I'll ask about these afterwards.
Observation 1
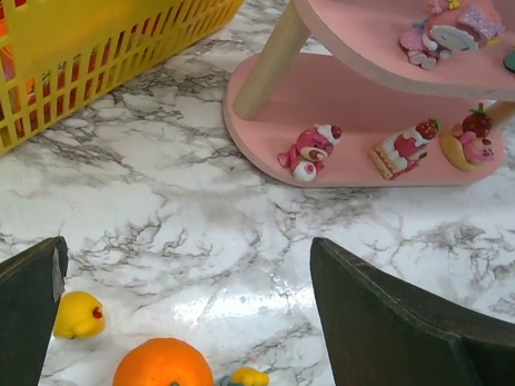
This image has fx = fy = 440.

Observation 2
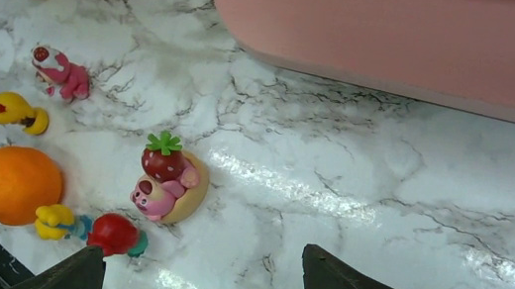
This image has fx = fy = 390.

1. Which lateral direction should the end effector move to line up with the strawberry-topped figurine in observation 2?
left
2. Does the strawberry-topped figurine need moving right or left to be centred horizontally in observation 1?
left
